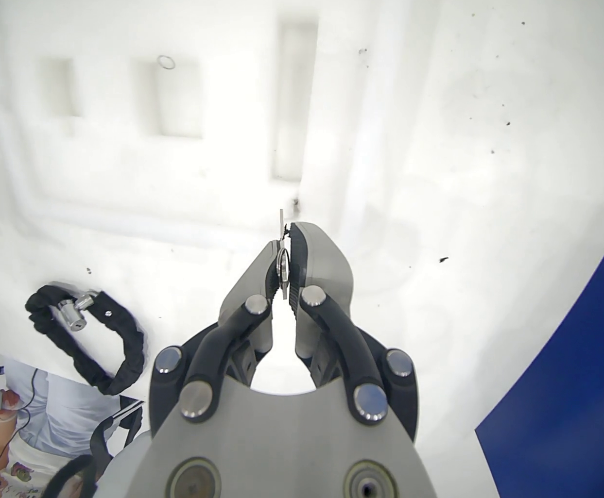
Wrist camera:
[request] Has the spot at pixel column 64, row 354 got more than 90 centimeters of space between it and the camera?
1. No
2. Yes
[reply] 1.
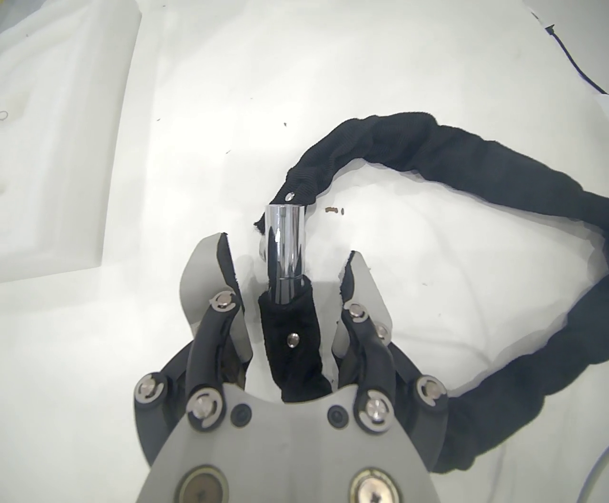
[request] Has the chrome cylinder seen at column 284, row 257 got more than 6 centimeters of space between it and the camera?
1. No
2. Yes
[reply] 2.
